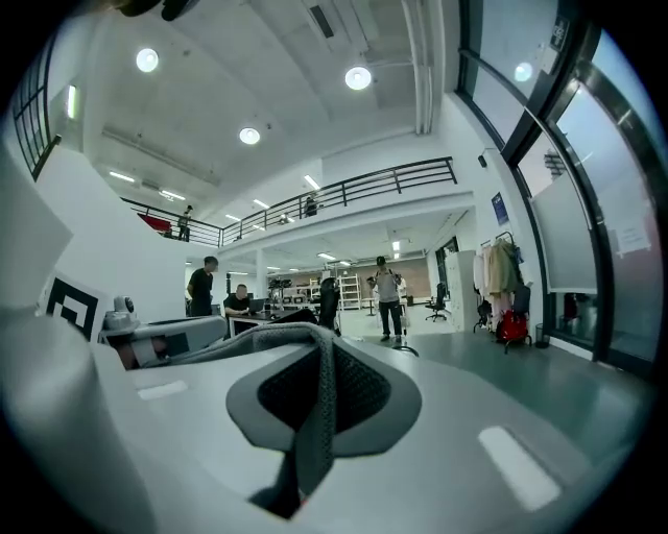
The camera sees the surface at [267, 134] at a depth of 142.3 in.
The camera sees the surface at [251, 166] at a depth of 177.3 in.
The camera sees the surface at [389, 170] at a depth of 121.7 in.
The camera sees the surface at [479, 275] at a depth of 72.7 in.
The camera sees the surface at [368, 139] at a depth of 129.3 in.
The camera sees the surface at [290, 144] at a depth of 162.2 in.
